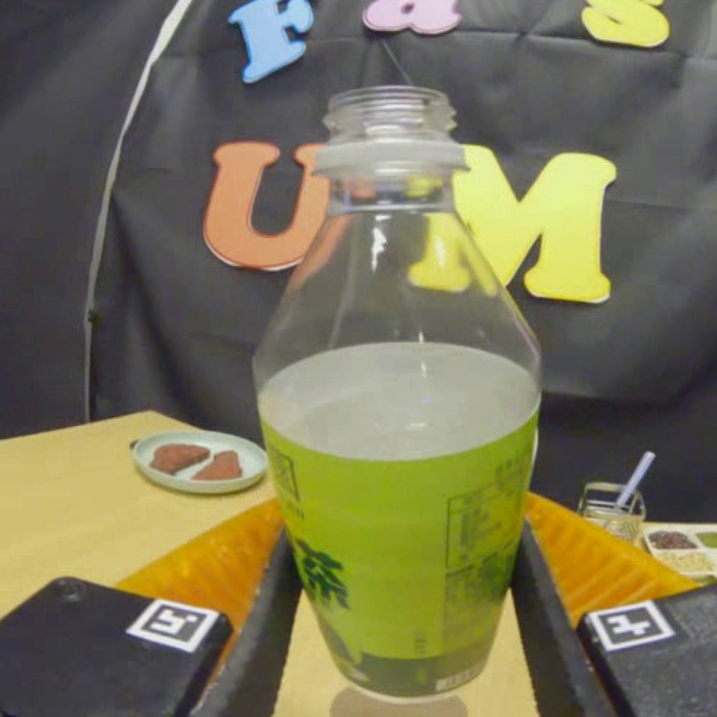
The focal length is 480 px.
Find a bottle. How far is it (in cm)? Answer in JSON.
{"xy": [394, 353], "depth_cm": 8.7}
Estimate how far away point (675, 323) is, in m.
0.668
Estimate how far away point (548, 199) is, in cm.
76.4
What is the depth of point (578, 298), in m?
0.731
